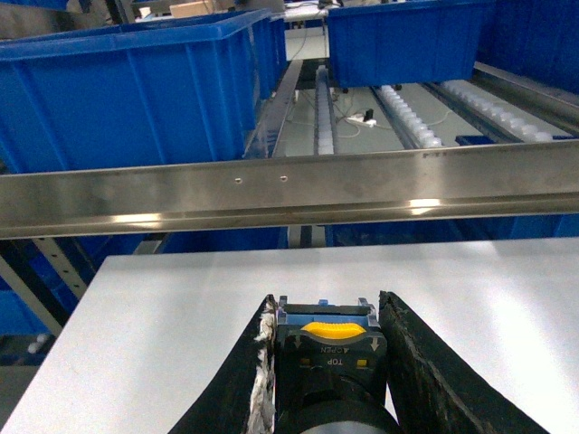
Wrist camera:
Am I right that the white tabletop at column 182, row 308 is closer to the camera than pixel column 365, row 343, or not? no
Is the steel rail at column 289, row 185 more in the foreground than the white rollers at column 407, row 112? yes
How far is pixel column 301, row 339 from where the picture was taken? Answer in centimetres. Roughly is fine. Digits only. 9
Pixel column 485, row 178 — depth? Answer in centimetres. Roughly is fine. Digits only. 44
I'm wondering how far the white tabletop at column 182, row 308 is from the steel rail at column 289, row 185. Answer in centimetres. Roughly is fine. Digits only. 23
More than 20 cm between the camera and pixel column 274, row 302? no
